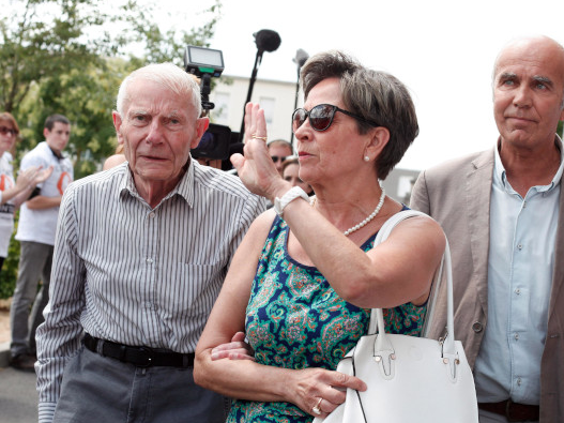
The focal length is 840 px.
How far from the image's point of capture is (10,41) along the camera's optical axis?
15766 millimetres

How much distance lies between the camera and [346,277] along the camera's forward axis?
7.39 feet

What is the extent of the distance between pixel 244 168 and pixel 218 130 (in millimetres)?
2382

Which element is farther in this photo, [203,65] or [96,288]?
[203,65]

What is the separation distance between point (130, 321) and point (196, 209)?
48cm

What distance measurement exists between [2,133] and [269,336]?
20.4 ft

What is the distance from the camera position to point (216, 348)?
263cm

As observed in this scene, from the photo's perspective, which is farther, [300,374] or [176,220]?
[176,220]

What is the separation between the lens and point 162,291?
119 inches

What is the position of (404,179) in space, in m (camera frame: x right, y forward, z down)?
(6.19, 42.56, -1.63)

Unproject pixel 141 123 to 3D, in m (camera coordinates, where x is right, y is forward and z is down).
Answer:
(-0.50, 3.01, -0.31)

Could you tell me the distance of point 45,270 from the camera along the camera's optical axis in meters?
8.80

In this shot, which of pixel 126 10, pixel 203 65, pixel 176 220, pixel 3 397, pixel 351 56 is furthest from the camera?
pixel 126 10

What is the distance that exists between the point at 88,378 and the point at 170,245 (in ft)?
1.84

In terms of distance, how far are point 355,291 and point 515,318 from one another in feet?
4.11

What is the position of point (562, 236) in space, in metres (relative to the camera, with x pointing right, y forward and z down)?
(1.09, 3.26, 0.10)

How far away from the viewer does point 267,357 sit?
2.55 m

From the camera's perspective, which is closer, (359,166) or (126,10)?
(359,166)

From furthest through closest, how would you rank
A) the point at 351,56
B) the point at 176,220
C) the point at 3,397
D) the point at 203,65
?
the point at 3,397 → the point at 203,65 → the point at 176,220 → the point at 351,56

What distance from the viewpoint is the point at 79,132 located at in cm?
3342

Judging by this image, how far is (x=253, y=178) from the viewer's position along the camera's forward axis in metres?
2.49

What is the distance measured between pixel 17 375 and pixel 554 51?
21.7 feet

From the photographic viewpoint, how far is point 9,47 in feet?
51.2
